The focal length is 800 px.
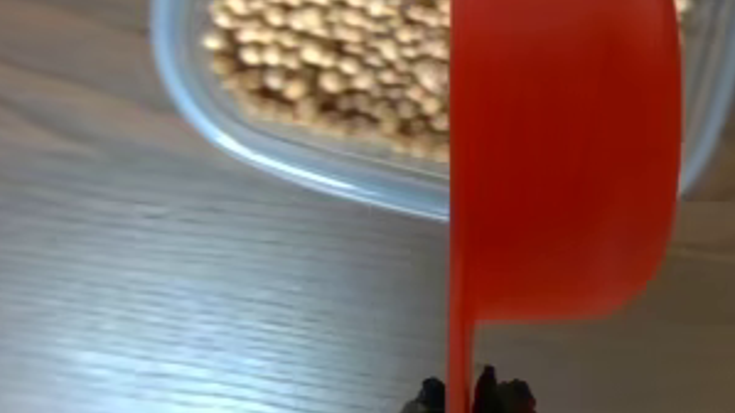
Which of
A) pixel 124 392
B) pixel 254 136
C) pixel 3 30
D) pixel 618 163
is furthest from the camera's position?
pixel 124 392

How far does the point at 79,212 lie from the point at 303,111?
4.57 inches

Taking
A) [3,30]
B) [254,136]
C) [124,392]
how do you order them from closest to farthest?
[254,136], [3,30], [124,392]

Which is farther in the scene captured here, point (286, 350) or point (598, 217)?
point (286, 350)

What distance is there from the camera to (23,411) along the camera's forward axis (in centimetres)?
32.8

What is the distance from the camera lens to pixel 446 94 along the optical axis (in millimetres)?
235

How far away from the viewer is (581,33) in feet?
0.298

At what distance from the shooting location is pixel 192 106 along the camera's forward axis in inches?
8.81

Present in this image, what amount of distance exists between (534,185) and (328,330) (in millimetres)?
229

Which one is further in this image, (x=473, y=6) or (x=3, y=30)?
(x=3, y=30)

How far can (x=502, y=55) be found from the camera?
0.090m

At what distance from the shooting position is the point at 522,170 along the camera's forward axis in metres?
0.090

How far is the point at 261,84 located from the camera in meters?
0.234

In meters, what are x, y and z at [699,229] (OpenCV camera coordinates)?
(0.127, 0.009, 0.295)

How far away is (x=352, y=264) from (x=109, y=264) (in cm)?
9.1

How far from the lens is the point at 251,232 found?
0.305 m

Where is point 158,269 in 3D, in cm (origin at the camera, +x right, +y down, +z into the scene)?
(-7.8, 2.3, 31.1)

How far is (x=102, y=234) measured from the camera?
0.309 m

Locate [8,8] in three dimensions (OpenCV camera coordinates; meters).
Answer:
(-0.126, -0.070, 0.291)

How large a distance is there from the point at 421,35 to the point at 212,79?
0.203 feet

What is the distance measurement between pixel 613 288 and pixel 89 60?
9.61 inches

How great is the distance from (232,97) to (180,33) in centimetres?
2.2

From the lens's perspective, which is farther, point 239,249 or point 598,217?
point 239,249
